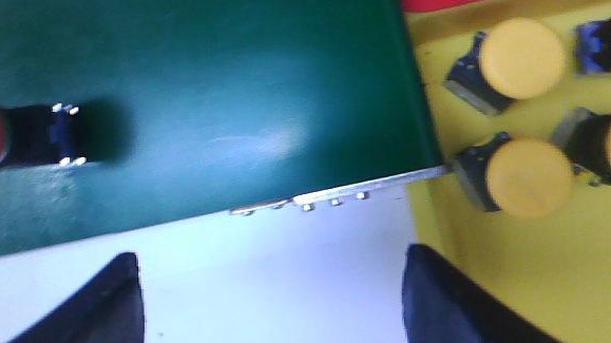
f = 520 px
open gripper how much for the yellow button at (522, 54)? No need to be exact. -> 0.04 m.
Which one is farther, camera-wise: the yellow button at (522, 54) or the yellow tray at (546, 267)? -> The yellow tray.
